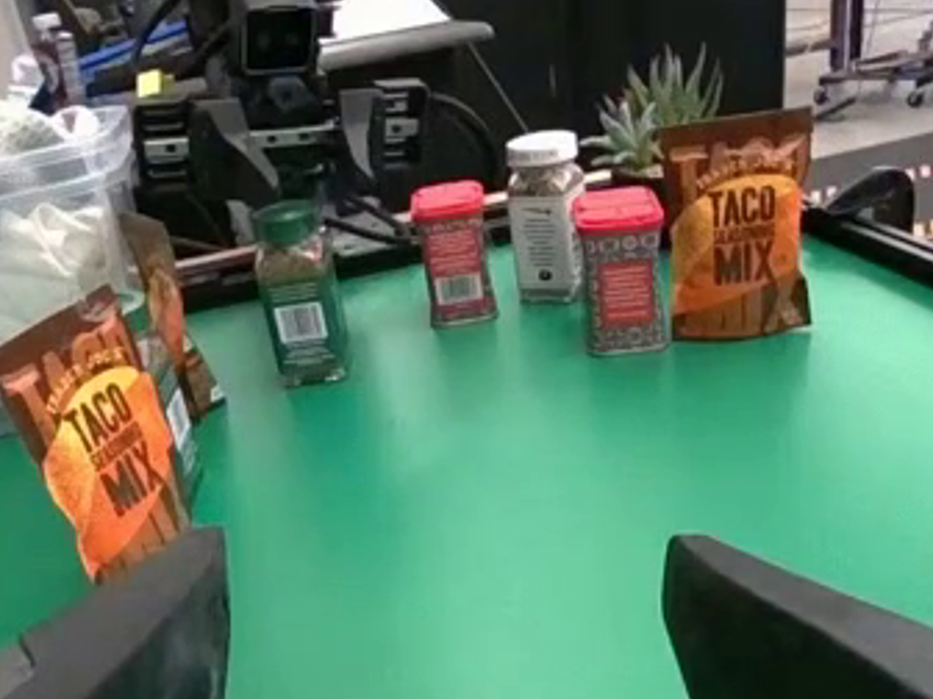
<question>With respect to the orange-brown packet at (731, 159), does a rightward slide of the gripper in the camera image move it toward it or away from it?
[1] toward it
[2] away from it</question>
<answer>[1]</answer>
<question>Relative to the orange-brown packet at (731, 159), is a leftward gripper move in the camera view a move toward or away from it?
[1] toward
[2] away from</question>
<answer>[2]</answer>
